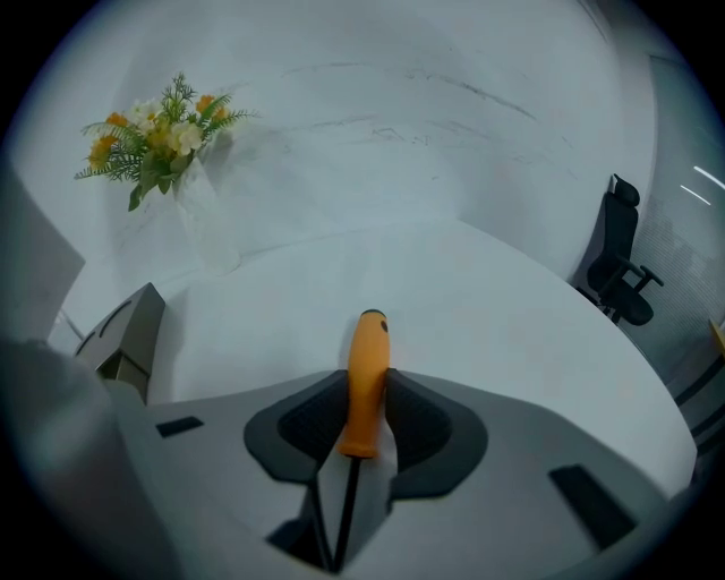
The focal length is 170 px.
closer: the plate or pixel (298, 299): no plate in view
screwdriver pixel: (368, 378)
